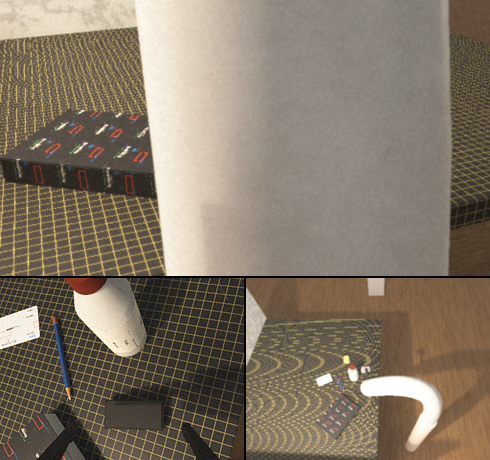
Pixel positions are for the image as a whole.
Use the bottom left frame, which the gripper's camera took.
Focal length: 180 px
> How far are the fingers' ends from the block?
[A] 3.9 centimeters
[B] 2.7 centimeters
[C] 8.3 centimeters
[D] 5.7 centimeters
A
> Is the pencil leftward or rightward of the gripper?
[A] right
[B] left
B
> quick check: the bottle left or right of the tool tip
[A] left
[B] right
A
